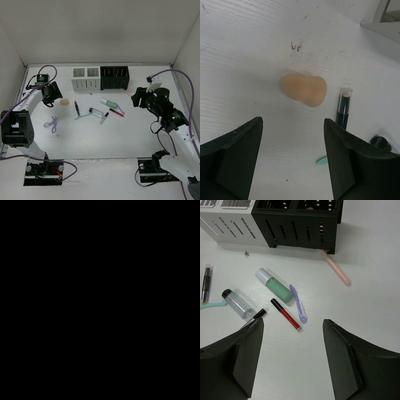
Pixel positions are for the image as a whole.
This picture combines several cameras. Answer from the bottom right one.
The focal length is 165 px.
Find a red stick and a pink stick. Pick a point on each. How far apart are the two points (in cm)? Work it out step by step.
Red stick: pixel (285, 314), depth ≈ 39.7 cm
Pink stick: pixel (335, 268), depth ≈ 41.0 cm
Offset in the image plane ≈ 16.7 cm
Depth offset = 41.0 - 39.7 = 1.3 cm
Total distance = sqrt(offset in the image plane^2 + depth offset^2) = sqrt(16.7^2 + 1.3^2) = 16.8 cm
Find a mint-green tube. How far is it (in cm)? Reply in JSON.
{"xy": [275, 285], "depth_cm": 40.5}
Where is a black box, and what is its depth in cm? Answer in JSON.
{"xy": [298, 223], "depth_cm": 35.0}
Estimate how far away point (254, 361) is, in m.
0.120
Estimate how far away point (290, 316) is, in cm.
39.4
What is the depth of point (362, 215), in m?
0.449
